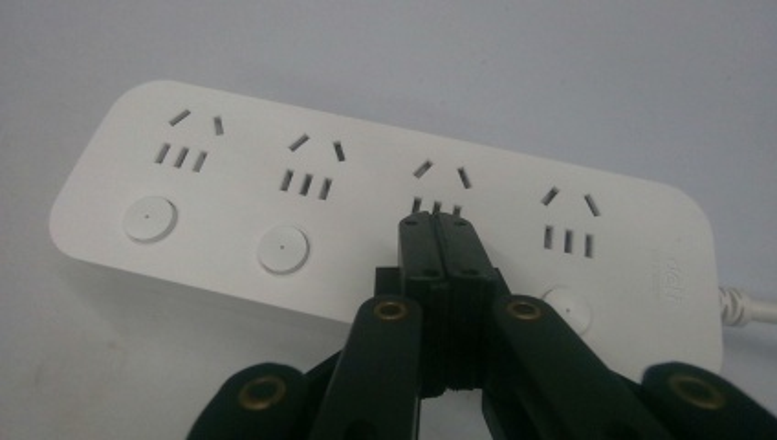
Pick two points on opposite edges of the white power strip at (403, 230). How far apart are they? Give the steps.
True size ≈ 20.0 cm
Endpoints: (77, 163), (718, 296)
Size in pixels = √((718 − 77)² + (296 − 163)²) = 655 px
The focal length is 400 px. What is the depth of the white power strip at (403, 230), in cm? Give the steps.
Distance from the camera = focal length × true size ÷ size in pixels = 400 × 20.0 ÷ 655 = 12.2 cm
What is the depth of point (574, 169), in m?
0.132
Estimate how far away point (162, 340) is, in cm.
13.6
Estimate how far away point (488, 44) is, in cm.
19.3
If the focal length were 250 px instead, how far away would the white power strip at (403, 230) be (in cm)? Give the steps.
Distance from the camera = focal length × true size ÷ size in pixels = 250 × 20.0 ÷ 655 = 7.6 cm
